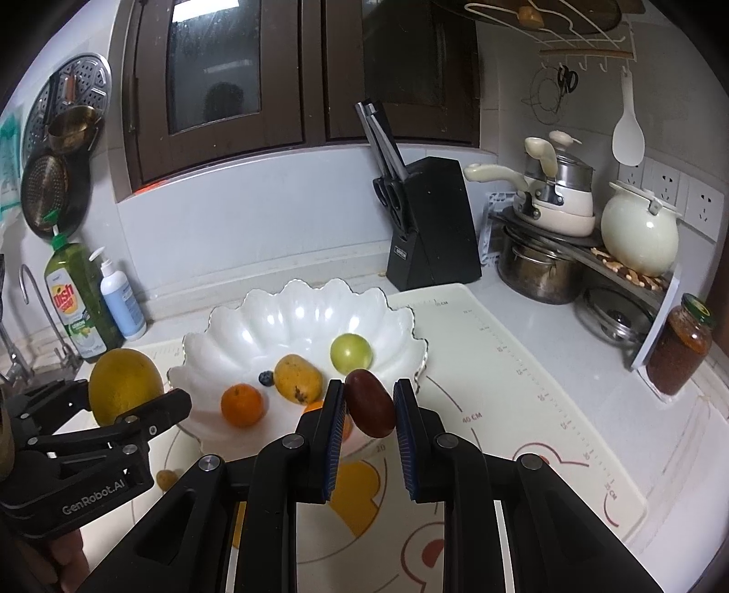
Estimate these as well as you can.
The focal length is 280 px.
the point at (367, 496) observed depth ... 216 mm.
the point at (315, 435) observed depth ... 80 mm.
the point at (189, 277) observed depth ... 454 mm.
